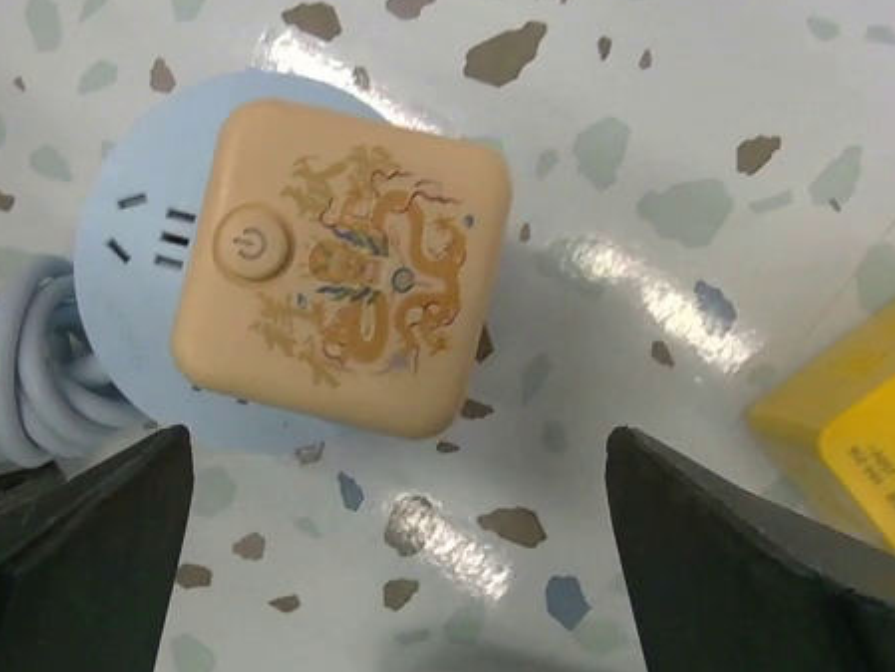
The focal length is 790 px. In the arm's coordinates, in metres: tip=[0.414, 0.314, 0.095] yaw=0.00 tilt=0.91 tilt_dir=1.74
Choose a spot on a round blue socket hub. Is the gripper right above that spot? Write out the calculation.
Round blue socket hub: at (142, 180)
Spot straight below the gripper: (397, 447)
Error right in the picture ~ -0.084 m
Error up in the picture ~ 0.067 m
Picture right, in the arm's axes = (cos(yaw), sin(yaw)) = (cos(0.00), sin(0.00)) = (1.000, 0.000)
Picture up, in the arm's axes = (-sin(yaw), cos(yaw)) = (0.000, 1.000)
Move = error right * picture right + error up * picture up = -0.084 * (1.000, 0.000) + 0.067 * (0.000, 1.000) = (-0.084, 0.067) m
Goal = tip + move = (0.414, 0.314) + (-0.084, 0.067) = (0.330, 0.381) m
Distance to move = sqrt((-0.084)**2 + 0.067**2) = 0.107 m
Lined up (within 0.02 m)? 0.107 >= 0.02, so no
